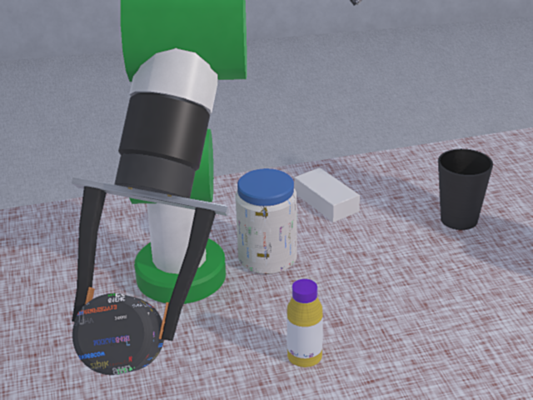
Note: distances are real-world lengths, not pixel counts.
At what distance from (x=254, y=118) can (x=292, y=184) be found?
6.366 ft

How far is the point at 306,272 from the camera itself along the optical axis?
1.289 meters

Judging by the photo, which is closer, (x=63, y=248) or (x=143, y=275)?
(x=143, y=275)

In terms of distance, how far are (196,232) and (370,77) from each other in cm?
271.1

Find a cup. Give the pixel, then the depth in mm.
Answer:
(462, 188), 1317 mm

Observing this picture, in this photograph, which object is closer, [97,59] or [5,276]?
[5,276]

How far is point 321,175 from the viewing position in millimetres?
1445

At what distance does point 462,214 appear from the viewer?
1.346 m

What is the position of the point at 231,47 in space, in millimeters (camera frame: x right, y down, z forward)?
(-30, -128, 777)

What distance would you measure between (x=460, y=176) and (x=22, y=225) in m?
0.652

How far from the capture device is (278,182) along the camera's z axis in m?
1.248

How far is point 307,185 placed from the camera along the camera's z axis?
4.662ft

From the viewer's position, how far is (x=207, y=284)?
1231 millimetres

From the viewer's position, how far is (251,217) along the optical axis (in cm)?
123.4

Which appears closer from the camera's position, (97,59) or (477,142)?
(477,142)

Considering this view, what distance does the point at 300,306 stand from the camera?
3.566 feet

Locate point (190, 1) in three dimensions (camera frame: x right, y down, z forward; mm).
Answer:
(-63, -165, 773)

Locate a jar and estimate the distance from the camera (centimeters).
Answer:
[266, 221], 123.2 centimeters

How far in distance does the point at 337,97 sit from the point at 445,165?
1949 millimetres
